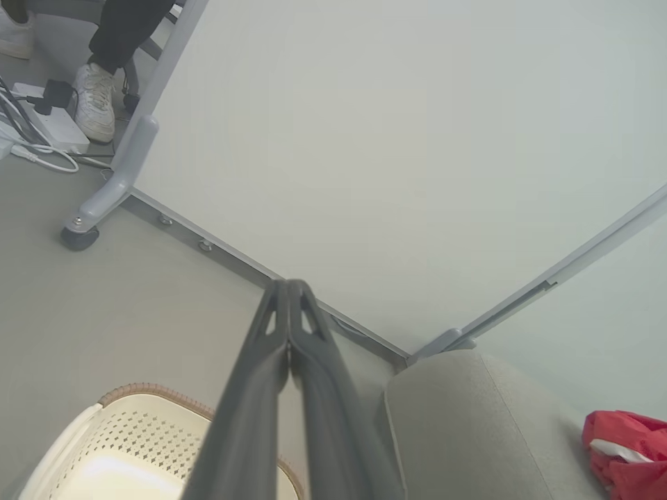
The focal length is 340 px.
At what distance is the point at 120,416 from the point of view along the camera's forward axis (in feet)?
1.176

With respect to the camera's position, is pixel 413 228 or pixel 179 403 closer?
pixel 179 403

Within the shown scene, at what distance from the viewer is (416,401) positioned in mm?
663

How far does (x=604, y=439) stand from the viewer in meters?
0.526

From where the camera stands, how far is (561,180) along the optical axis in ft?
2.425

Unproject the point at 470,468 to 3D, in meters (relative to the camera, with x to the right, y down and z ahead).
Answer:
(0.201, 0.323, 0.528)

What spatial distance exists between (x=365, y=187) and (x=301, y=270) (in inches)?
10.16

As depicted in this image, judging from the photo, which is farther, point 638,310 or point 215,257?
point 638,310

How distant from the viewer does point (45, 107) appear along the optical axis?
701 millimetres

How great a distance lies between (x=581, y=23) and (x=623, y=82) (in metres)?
0.146

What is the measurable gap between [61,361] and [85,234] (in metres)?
0.224

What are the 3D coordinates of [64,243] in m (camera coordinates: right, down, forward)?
(-0.482, -0.011, 0.552)

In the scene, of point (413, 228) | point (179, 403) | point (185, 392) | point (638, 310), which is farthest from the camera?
point (638, 310)

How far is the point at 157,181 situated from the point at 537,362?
45.91 inches

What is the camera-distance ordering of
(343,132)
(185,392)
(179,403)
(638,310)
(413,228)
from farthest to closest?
(638,310), (413,228), (343,132), (185,392), (179,403)

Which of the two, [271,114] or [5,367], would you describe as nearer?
[5,367]

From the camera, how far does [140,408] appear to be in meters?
0.369

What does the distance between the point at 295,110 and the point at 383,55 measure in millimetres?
173

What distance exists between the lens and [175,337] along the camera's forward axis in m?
0.593

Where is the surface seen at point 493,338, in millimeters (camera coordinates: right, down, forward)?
(447, 249, 1017)

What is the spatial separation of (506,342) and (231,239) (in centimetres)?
82.2

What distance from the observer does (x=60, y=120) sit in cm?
72.7

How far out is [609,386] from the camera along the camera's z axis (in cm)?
118.7
